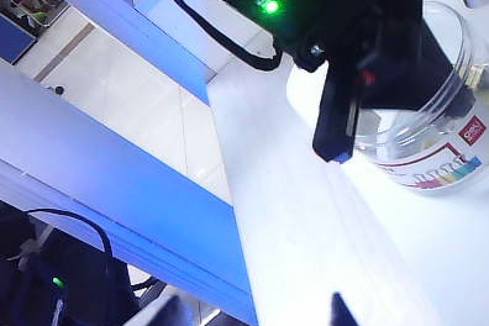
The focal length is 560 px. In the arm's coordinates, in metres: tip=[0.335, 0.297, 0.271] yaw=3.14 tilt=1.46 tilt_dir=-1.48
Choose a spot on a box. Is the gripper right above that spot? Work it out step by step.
Box: at (455, 117)
Spot straight below the gripper: below the image
Offset right in the image: about -0.004 m
Offset up in the image: about 0.164 m
Image right, in the arm's axes = (cos(yaw), sin(yaw)) = (cos(3.14), sin(3.14)) = (-1.000, 0.002)
Image up, in the arm's axes = (-sin(yaw), cos(yaw)) = (-0.002, -1.000)
Move = offset right * image right + offset up * image up = -0.004 * (-1.000, 0.002) + 0.164 * (-0.002, -1.000) = (0.004, -0.164) m
New position = tip + move = (0.335, 0.297) + (0.004, -0.164) = (0.339, 0.133) m
Length of the move = sqrt(0.004^2 + (-0.164)^2) = 0.164 m
Lined up (within 0.02 m)? 0.164 >= 0.02, so no
